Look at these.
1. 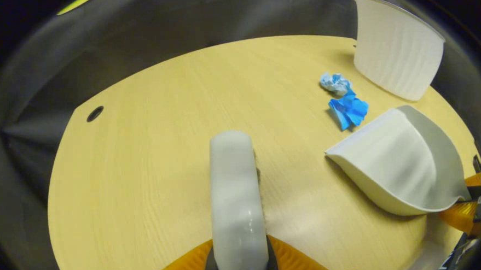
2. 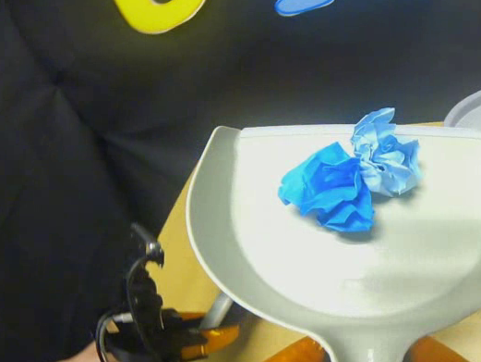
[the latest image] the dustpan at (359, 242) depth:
15.0 cm
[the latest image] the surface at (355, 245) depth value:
15.0 cm
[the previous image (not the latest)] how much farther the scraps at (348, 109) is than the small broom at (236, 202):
10.1 cm
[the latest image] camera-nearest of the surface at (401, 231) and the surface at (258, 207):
the surface at (401, 231)
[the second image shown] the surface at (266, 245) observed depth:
17.1 cm
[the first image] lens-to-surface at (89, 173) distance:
20.0 cm
